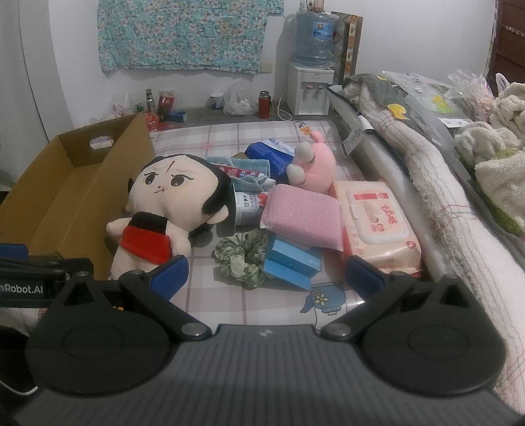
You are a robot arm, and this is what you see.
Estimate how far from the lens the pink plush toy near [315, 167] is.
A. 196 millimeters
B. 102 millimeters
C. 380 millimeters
C

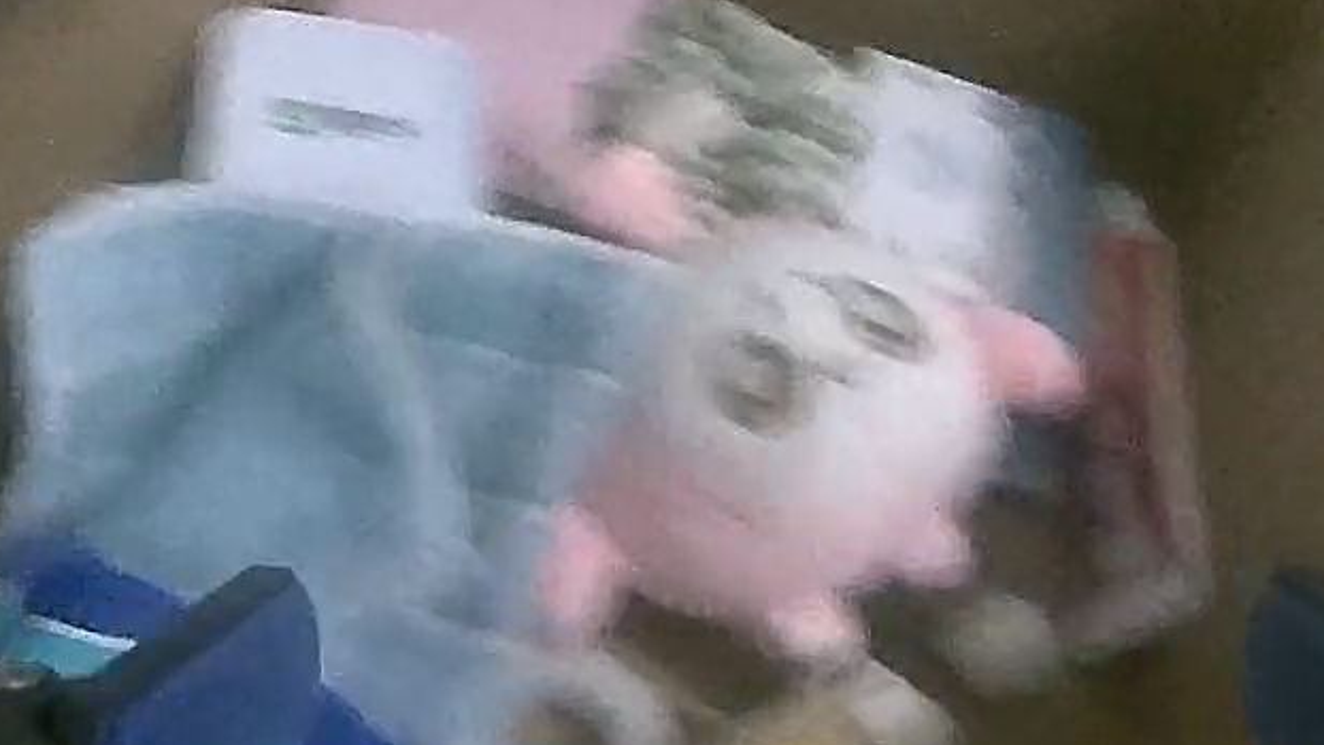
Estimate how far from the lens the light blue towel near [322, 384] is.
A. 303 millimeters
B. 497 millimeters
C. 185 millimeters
A

